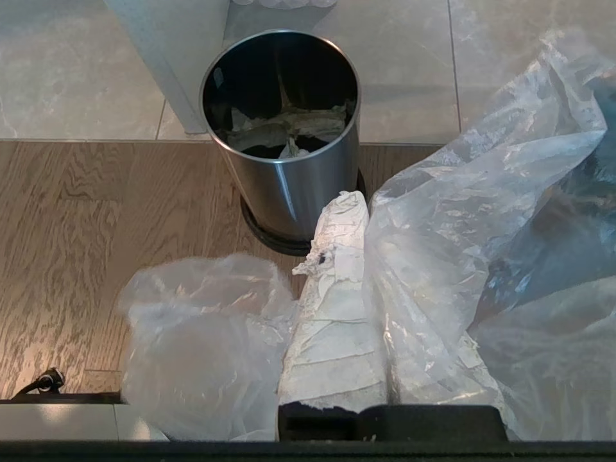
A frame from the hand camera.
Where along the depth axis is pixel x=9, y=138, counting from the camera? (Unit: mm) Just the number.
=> 891
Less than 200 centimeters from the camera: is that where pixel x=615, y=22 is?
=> Yes
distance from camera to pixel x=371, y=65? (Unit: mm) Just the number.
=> 893
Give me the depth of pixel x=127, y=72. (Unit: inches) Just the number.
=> 36.8
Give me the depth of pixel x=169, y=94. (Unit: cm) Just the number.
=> 74.2
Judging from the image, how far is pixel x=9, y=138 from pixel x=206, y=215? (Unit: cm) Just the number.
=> 47.0
